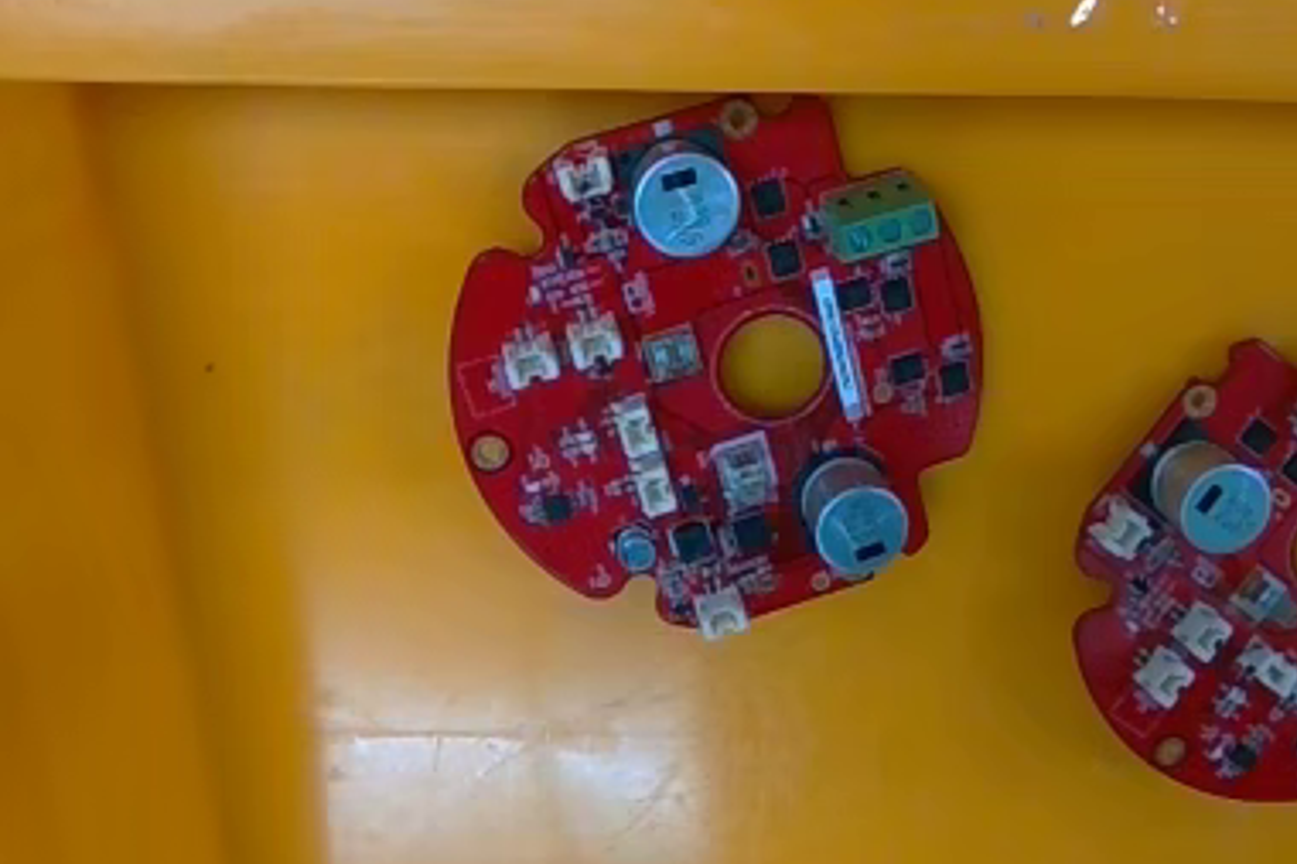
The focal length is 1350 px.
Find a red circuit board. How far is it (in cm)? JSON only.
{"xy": [561, 469], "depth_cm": 22.8}
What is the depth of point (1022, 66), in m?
0.157
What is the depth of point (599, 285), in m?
0.219
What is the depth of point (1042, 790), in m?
0.276
